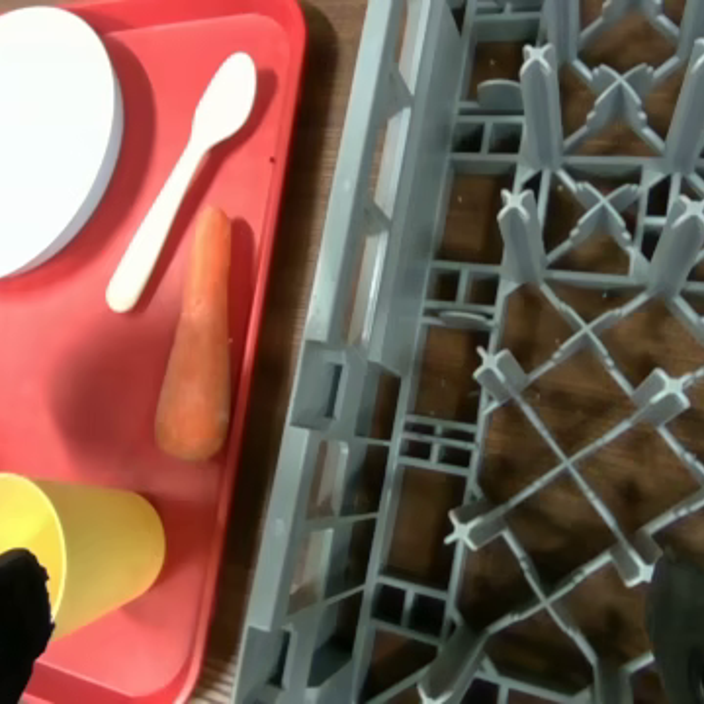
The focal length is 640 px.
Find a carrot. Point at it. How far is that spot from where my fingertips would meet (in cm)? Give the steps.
Where the fingertips would meet: pixel (344, 583), depth ≈ 9.5 cm
Carrot: pixel (192, 409), depth ≈ 29.9 cm
Ahead = object depth - fingertip depth = 29.9 - 9.5 = 20.4 cm
Right of the fingertips ≈ -7.2 cm
Down from the fingertips ≈ -0.7 cm
Straight-line distance = √(ahead² + right² + down²) = √(20.4² + (-7.2)² + (-0.7)²) = 21.6 cm
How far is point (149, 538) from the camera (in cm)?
31.4
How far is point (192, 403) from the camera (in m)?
0.300
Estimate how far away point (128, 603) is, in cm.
31.0
